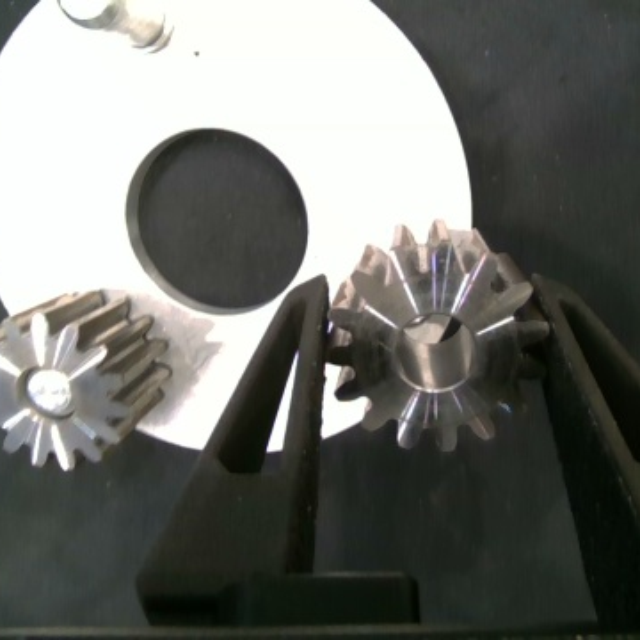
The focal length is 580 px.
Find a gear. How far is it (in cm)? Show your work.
Position in the image: (70, 370)
Endpoints: (28, 311), (110, 445)
Span in the image = sqrt((110 - 28)^2 + (445 - 311)^2) = 157 px
True span: about 3.8 cm
Distance from the camera = focal length * true span / span in the image = 580 * 3.8 / 157 = 14.0 cm
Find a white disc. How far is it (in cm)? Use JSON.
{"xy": [297, 73], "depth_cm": 14.3}
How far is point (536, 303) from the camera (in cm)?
11.0
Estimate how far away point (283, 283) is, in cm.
16.5
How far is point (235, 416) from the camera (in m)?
0.09
